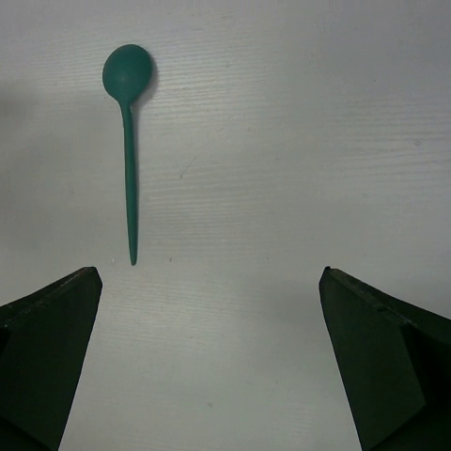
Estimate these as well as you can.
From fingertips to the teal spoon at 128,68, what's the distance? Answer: Looks like 201 mm.
